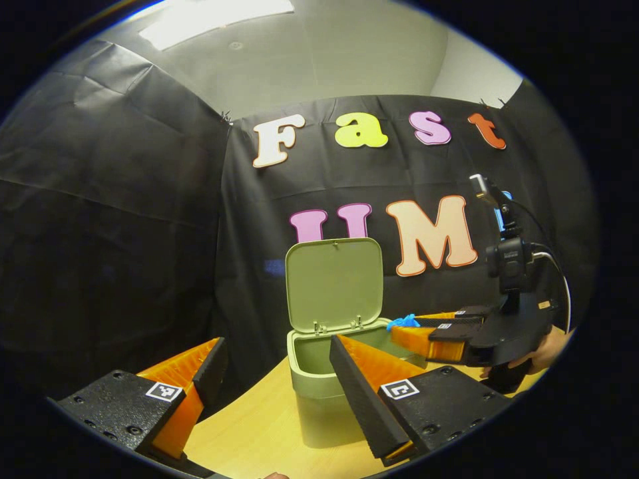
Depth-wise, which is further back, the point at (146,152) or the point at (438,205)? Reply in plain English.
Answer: Between the point at (146,152) and the point at (438,205), the one lying at greater depth is the point at (438,205).
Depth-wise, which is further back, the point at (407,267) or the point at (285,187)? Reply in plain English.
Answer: Between the point at (407,267) and the point at (285,187), the one lying at greater depth is the point at (285,187).
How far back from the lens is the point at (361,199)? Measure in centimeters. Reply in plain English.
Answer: The range from the camera to the point at (361,199) is 78.0 cm.
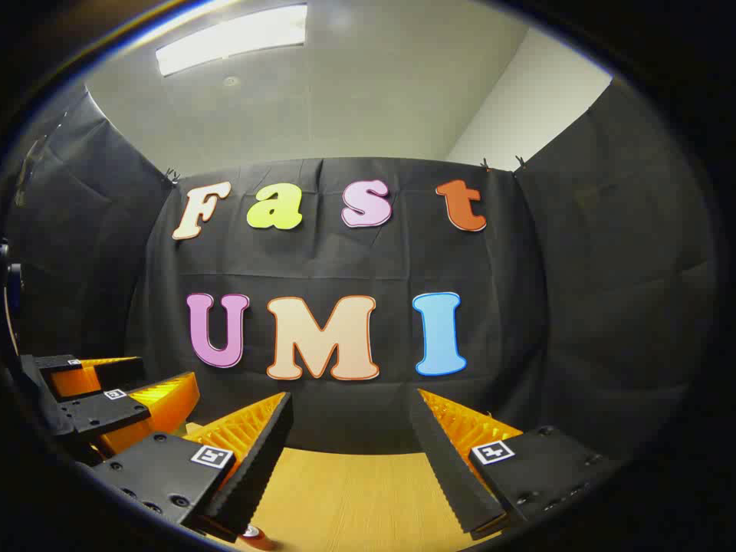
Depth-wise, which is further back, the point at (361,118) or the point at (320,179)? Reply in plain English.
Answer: Between the point at (361,118) and the point at (320,179), the one lying at greater depth is the point at (361,118).
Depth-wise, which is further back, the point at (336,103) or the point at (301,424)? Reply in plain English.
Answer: Between the point at (336,103) and the point at (301,424), the one lying at greater depth is the point at (336,103).
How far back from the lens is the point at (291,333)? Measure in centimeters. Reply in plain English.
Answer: The range from the camera to the point at (291,333) is 75.0 cm.
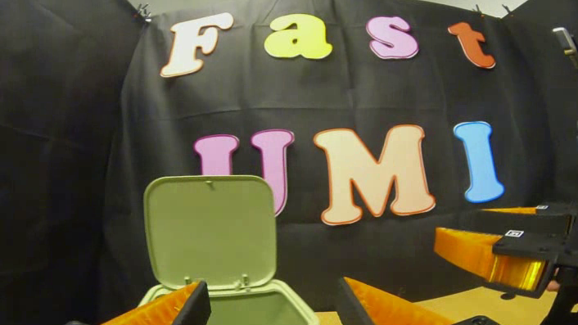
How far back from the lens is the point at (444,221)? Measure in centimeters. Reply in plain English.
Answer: The range from the camera to the point at (444,221) is 67.9 cm.
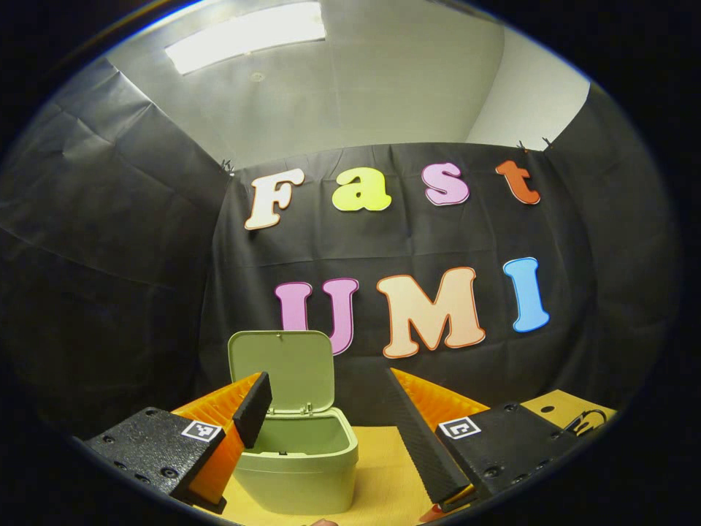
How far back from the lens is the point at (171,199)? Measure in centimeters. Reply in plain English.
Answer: The range from the camera to the point at (171,199) is 61.6 cm.
